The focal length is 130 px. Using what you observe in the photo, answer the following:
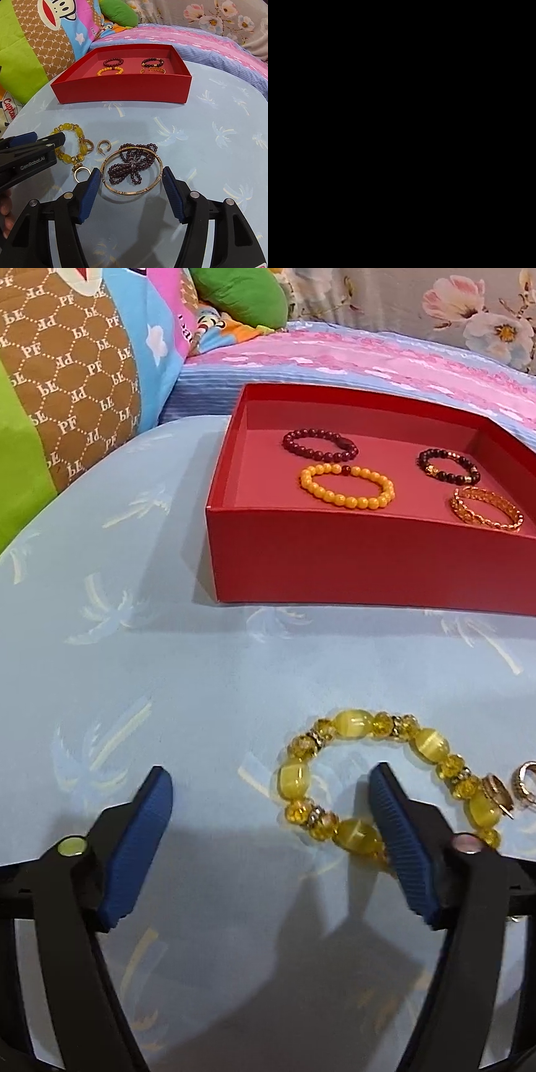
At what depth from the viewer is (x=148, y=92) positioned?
186mm

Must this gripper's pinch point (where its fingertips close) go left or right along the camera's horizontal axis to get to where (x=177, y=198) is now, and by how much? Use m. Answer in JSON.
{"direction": "right", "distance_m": 0.031}

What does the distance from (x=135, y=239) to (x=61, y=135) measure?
0.511 feet

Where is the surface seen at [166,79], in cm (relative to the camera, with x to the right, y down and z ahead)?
(4.5, -7.6, 16.4)

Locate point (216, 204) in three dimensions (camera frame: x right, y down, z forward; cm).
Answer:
(5.8, 4.8, 6.5)

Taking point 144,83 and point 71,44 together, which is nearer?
point 144,83

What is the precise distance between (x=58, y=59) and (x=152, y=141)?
411 millimetres

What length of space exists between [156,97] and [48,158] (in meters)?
0.168

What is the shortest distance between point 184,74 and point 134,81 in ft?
0.293

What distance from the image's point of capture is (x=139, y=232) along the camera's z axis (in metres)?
0.094

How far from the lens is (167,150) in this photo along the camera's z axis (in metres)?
0.146

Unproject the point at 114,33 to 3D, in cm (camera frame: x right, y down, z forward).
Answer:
(-11.0, -58.7, 56.9)

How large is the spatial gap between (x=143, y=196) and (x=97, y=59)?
1.345ft

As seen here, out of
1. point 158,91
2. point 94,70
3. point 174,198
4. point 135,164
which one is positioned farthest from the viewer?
point 94,70

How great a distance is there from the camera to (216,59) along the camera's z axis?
312 millimetres

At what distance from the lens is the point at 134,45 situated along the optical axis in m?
0.317

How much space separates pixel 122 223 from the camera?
0.329ft

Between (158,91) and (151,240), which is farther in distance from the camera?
(158,91)

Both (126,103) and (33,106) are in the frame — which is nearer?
(126,103)

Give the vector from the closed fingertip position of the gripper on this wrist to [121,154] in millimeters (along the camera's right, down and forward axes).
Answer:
(-13, -18, 17)

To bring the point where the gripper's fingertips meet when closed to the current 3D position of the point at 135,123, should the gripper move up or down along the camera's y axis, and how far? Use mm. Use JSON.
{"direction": "up", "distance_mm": 55}

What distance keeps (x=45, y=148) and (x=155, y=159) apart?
0.372 feet

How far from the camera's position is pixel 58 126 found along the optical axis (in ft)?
0.613

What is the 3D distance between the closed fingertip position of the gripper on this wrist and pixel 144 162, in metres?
0.019

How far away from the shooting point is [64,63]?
0.347m

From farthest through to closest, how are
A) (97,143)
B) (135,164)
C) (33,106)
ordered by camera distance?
(33,106)
(97,143)
(135,164)

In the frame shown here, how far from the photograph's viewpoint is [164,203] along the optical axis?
0.359ft
